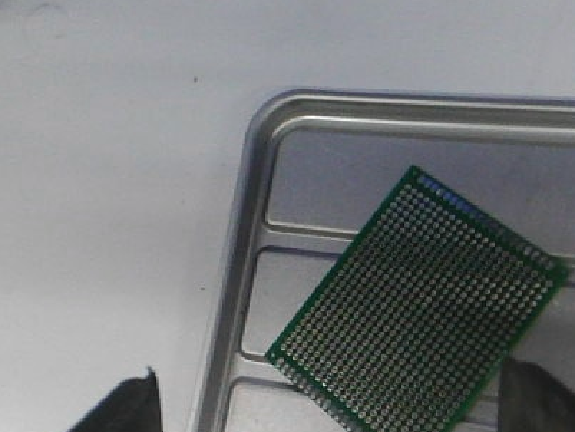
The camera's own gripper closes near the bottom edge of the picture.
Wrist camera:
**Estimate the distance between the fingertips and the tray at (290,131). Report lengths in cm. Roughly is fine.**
15 cm

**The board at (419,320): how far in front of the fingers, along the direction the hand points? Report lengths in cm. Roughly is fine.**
10 cm

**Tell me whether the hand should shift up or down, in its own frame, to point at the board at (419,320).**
down

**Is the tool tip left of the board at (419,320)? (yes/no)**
yes

